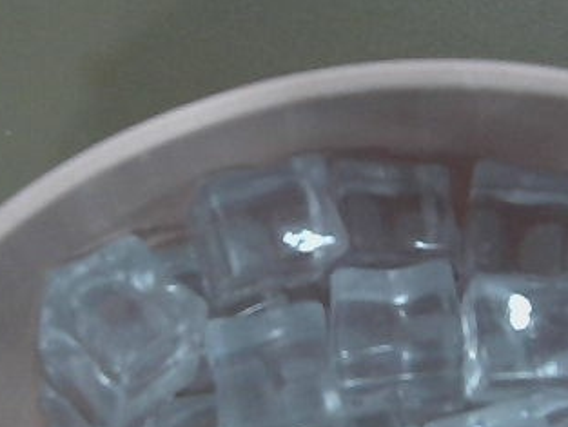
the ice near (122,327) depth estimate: 15 centimetres
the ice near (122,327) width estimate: 3 centimetres
